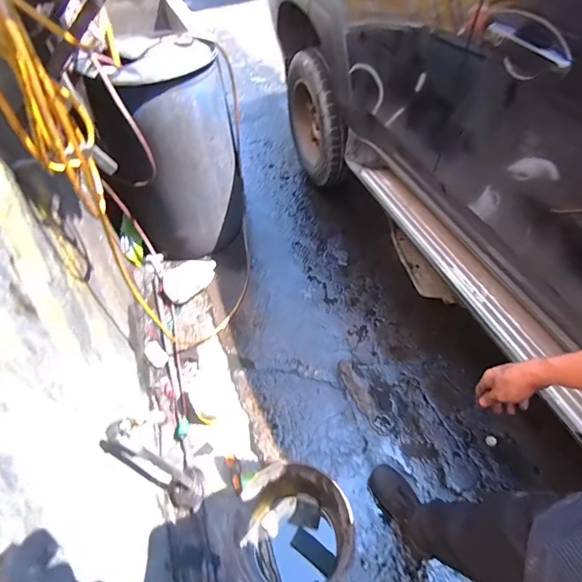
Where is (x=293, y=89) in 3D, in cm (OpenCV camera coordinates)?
(1.2, -110.0, 201.7)

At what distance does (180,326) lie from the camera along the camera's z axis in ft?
5.45

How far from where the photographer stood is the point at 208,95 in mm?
1459

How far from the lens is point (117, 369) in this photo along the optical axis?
3.853 feet

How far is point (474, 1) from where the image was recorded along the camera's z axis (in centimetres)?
120.8

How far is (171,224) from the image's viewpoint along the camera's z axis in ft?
5.63

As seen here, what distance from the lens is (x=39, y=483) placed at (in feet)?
2.08

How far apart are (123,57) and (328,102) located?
0.86 meters

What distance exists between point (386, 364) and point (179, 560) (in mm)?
961

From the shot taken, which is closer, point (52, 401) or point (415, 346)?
point (52, 401)

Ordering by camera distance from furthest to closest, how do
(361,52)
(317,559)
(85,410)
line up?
(361,52), (317,559), (85,410)

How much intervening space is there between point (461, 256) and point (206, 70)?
120.1 cm

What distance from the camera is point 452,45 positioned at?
3.958ft

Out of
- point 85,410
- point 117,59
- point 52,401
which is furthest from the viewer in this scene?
point 117,59

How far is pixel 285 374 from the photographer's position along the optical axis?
1496 mm

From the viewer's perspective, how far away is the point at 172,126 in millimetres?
1419

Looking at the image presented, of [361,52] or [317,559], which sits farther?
[361,52]

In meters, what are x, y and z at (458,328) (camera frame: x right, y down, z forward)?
(0.740, 0.167, 1.631)

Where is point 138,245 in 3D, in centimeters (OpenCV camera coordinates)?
(-74.1, -21.8, 179.1)

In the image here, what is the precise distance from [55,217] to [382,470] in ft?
4.15

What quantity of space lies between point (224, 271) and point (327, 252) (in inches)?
22.00

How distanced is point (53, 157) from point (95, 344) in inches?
19.64

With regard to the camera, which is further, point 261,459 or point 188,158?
point 188,158
